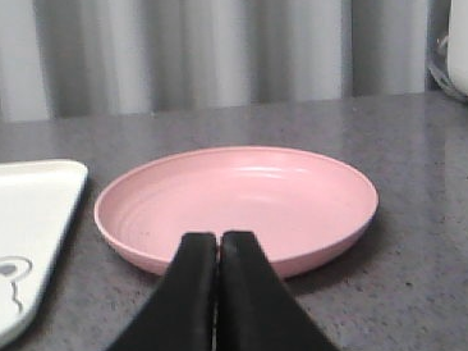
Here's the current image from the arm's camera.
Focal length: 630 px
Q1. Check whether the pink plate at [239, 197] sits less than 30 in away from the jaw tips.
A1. yes

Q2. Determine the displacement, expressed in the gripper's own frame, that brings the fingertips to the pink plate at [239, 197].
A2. right: 0.7 in, down: 6.5 in, forward: 13.5 in

